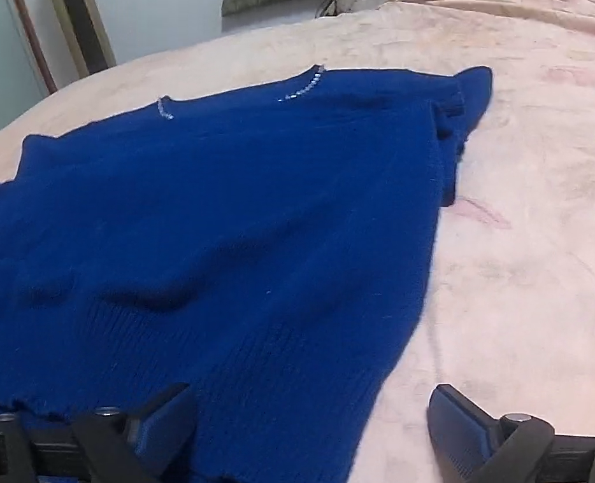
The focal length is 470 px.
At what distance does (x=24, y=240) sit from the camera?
279 mm

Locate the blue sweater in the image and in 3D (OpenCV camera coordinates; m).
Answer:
[218, 230], at (-0.038, -0.006, 0.230)

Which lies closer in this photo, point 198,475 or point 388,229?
point 198,475

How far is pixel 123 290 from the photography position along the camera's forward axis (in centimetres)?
20.0

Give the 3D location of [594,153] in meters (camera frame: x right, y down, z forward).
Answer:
(0.172, -0.054, 0.234)

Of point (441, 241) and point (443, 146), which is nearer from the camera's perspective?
point (441, 241)

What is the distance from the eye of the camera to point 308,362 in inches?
5.58

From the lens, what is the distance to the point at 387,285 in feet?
0.59

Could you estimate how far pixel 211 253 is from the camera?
0.21 meters

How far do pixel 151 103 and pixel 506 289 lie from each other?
0.50 m

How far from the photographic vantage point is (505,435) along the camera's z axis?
8.8 cm

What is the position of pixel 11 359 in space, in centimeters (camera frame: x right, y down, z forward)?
(-12.6, 4.9, 17.6)

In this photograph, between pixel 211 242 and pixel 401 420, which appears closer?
pixel 401 420

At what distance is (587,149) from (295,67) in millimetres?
358

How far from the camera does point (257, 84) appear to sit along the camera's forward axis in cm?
49.5

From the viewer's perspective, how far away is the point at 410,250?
19.2 centimetres

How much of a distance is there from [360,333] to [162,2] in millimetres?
1635

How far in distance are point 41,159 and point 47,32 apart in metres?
1.46
